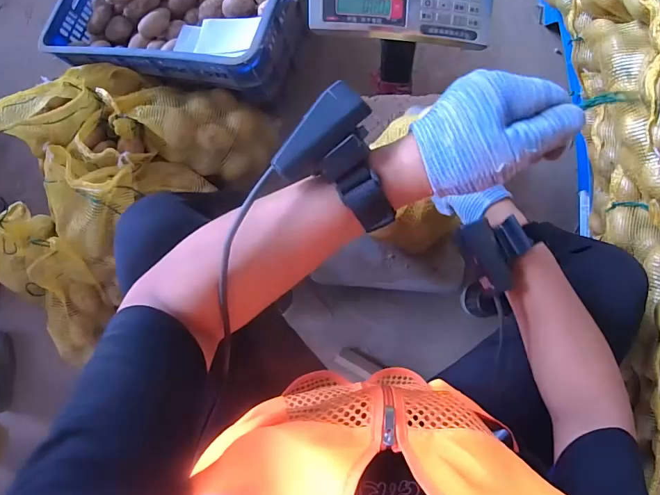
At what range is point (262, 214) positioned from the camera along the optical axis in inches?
11.22

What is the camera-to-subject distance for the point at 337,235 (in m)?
0.287

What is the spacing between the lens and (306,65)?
893 millimetres

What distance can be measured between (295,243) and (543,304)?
236mm

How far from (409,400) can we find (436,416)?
1.03 inches

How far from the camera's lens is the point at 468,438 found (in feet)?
0.909

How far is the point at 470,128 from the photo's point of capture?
0.779 ft

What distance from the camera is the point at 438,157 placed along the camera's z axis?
0.820 feet

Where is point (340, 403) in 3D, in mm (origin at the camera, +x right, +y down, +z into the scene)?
(9, 123, 324)

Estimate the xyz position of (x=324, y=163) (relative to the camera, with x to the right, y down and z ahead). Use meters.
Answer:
(-0.003, -0.052, 0.262)

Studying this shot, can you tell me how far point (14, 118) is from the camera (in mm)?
650

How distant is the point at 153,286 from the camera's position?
0.294 m

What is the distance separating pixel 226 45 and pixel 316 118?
601 mm

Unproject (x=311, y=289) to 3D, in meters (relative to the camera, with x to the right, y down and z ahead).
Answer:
(-0.037, 0.085, 0.865)

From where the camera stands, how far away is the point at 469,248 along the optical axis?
0.365 metres
